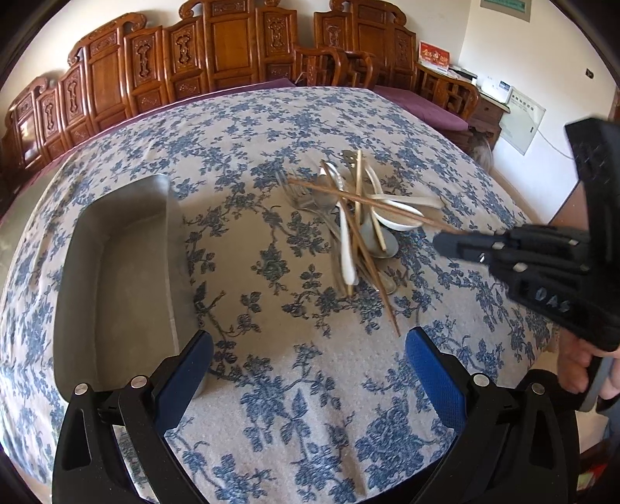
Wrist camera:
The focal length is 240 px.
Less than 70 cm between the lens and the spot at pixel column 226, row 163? yes
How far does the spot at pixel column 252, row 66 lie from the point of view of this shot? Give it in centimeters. It's roughly 88.9 cm from the lens.
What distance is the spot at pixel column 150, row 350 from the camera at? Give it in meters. Approximately 0.153 m.
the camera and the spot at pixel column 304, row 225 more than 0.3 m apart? no
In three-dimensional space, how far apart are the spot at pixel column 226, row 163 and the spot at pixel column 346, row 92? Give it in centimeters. Estimated: 50.6 cm.
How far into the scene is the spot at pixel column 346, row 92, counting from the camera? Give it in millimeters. Maybe 565 mm.
